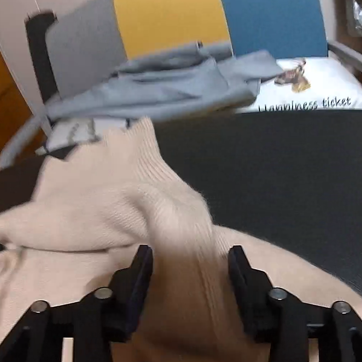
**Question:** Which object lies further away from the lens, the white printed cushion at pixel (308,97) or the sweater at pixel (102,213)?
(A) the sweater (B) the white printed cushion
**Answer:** (B)

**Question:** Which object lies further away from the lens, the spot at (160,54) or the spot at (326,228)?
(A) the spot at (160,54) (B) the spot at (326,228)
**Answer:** (A)

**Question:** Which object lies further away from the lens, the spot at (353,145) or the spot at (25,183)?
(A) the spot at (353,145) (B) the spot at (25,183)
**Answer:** (B)

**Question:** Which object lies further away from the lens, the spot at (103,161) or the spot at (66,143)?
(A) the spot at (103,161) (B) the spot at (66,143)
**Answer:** (B)

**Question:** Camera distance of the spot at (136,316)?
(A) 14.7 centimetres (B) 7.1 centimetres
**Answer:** (B)

